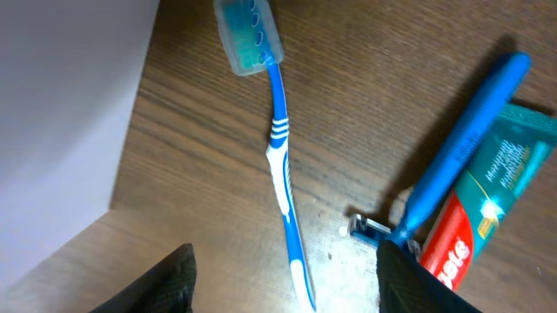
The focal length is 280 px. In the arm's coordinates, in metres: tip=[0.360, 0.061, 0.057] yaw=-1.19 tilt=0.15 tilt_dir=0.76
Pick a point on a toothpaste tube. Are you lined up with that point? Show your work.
Toothpaste tube: pixel (515, 148)
Spot straight below the gripper: (282, 183)
Error right in the image ≈ 0.110 m
Error up in the image ≈ 0.027 m
Image right, in the arm's axes = (cos(yaw), sin(yaw)) = (cos(-1.19), sin(-1.19)) = (0.372, -0.928)
Image up, in the arm's axes = (-sin(yaw), cos(yaw)) = (0.928, 0.372)
Move = error right × image right + error up × image up = 0.110 × (0.372, -0.928) + 0.027 × (0.928, 0.372) = (0.066, -0.092) m
New position = tip + move = (0.360, 0.061) + (0.066, -0.092) = (0.426, -0.031) m
Length of the move = √(0.066² + (-0.092)²) = 0.113 m
Lined up (within 0.02 m)? 0.113 ≥ 0.02, so no
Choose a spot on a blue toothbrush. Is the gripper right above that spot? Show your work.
Blue toothbrush: pixel (248, 31)
Spot straight below the gripper: (282, 183)
Error right in the image ≈ -0.017 m
Error up in the image ≈ 0.078 m
Image right, in the arm's axes = (cos(yaw), sin(yaw)) = (cos(-1.19), sin(-1.19)) = (0.372, -0.928)
Image up, in the arm's axes = (-sin(yaw), cos(yaw)) = (0.928, 0.372)
Move = error right × image right + error up × image up = -0.017 × (0.372, -0.928) + 0.078 × (0.928, 0.372) = (0.066, 0.045) m
New position = tip + move = (0.360, 0.061) + (0.066, 0.045) = (0.426, 0.106) m
Length of the move = √(0.066² + 0.045²) = 0.080 m
Lined up (within 0.02 m)? 0.080 ≥ 0.02, so no
